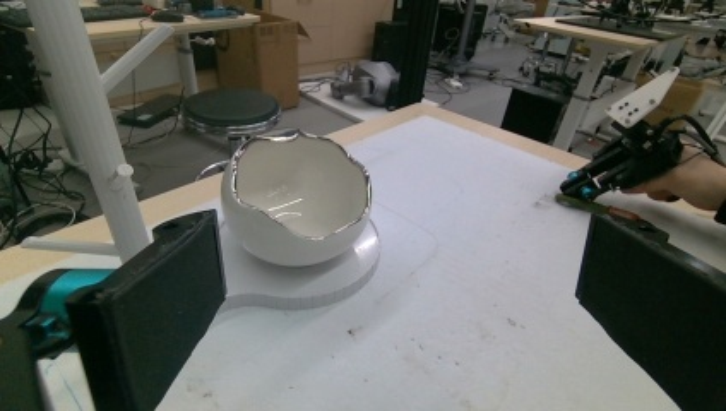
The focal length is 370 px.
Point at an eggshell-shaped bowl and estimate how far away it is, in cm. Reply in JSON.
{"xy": [295, 206], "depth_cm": 37.3}
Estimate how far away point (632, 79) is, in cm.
245.2
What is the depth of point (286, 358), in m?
0.28
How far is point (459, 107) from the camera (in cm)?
283.6
